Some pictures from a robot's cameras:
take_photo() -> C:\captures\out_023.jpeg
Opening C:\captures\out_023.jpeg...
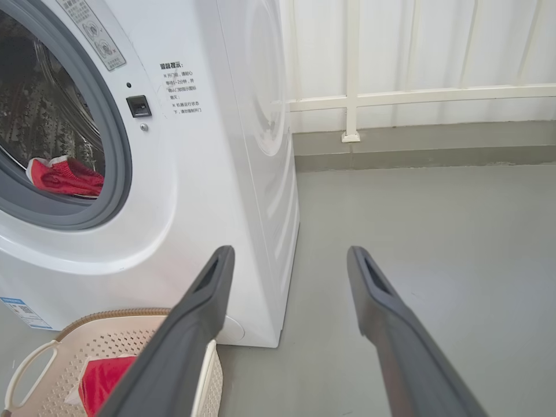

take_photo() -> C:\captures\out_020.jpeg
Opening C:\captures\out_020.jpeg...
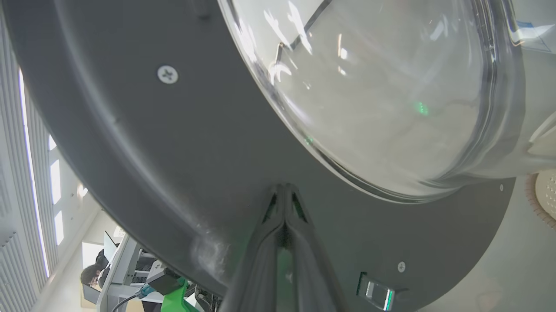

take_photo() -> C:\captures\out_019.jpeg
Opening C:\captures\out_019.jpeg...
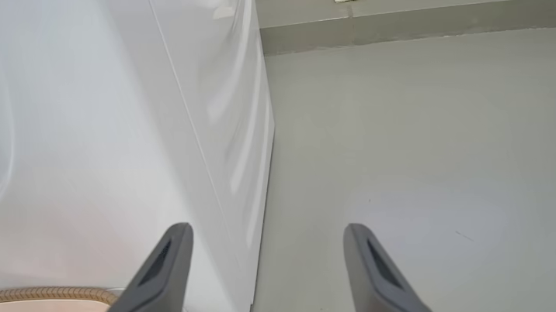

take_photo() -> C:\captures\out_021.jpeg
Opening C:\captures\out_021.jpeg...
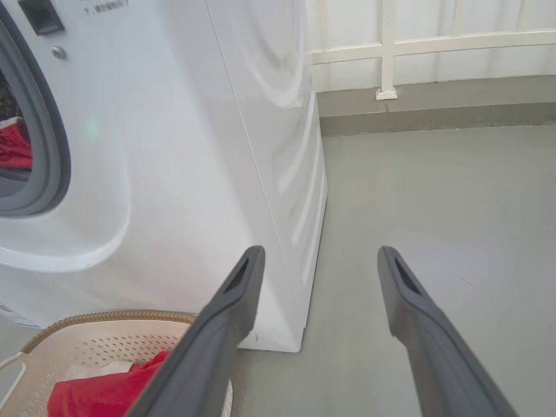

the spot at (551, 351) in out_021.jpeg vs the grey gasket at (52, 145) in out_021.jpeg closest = The grey gasket at (52, 145) in out_021.jpeg
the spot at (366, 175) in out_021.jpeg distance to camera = 79.8 centimetres
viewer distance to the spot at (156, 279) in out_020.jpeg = 42.4 centimetres
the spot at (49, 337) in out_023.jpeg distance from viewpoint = 63.0 centimetres
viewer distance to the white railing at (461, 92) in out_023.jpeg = 106.5 centimetres
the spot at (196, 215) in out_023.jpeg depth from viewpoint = 36.0 centimetres
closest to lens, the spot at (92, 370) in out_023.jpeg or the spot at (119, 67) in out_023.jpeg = The spot at (119, 67) in out_023.jpeg
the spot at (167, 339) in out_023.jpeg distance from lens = 6.6 centimetres
